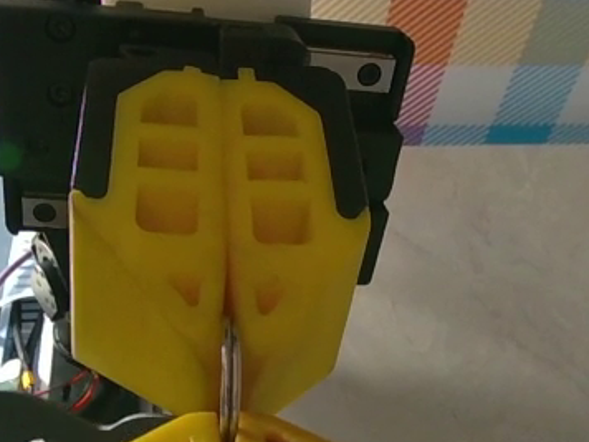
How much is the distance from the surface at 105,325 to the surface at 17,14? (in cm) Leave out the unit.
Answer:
7.3
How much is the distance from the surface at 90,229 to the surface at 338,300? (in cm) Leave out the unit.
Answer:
4.1
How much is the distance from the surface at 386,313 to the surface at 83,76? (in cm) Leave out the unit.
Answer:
48.6
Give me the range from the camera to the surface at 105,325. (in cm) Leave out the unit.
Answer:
10.1
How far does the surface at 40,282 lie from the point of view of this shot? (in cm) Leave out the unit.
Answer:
42.9
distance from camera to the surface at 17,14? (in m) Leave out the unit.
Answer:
0.131
